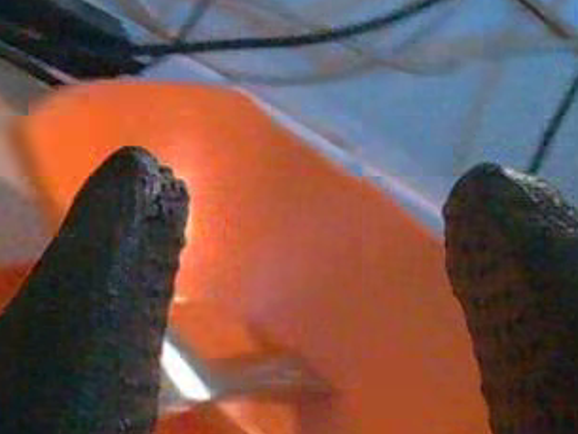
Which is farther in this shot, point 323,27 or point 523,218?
point 323,27

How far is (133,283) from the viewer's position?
0.247 feet

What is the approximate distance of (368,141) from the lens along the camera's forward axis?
55.3 centimetres

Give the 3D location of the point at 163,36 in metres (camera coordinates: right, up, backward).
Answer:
(-0.080, 0.115, -0.477)

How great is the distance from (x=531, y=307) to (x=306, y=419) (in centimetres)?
18.9

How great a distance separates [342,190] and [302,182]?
0.050 feet

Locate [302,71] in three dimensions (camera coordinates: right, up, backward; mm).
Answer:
(8, 99, -514)

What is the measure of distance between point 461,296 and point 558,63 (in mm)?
488

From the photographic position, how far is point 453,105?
0.549 metres

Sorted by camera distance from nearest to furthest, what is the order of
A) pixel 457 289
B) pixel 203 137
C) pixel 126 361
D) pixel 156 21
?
pixel 126 361, pixel 457 289, pixel 203 137, pixel 156 21

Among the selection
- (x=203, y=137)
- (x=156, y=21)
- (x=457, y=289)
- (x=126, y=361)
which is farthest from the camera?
(x=156, y=21)

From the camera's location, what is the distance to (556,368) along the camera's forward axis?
0.238ft

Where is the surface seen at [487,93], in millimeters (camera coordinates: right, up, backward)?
(141, 89, -548)

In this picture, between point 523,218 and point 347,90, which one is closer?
point 523,218

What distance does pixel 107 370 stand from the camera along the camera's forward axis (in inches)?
2.58

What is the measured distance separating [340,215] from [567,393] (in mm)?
215

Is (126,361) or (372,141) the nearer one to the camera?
(126,361)

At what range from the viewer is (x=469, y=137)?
1.854 feet

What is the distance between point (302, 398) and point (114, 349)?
20.1 cm

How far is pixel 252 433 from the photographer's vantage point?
0.119 metres

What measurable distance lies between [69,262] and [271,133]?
0.209 meters

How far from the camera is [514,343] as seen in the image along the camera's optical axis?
0.265ft

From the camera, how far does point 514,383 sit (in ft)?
0.264
